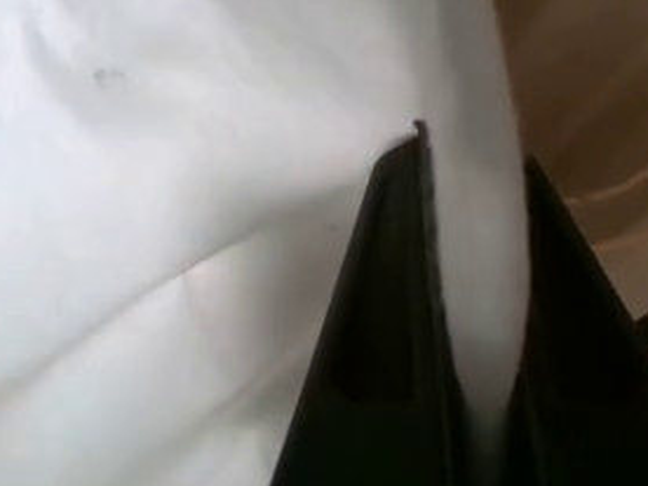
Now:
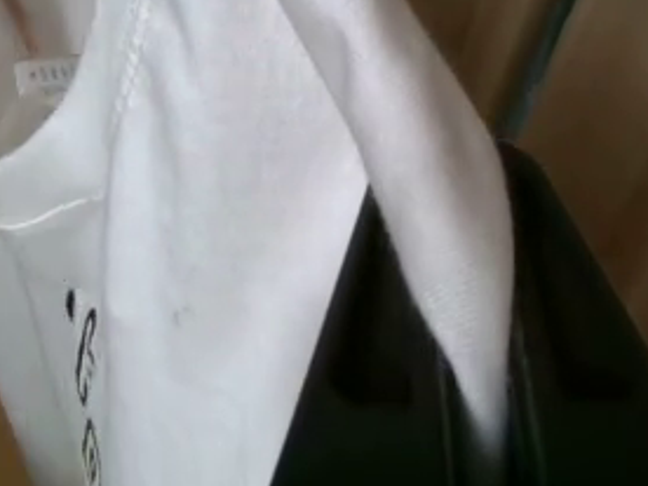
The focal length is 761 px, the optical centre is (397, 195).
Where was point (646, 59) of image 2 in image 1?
out of view
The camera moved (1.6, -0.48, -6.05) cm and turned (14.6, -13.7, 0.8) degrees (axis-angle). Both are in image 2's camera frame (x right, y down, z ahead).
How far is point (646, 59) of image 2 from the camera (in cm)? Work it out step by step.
Same point in image 1: out of view, so can't triangulate
Depth ≈ 64.2 cm
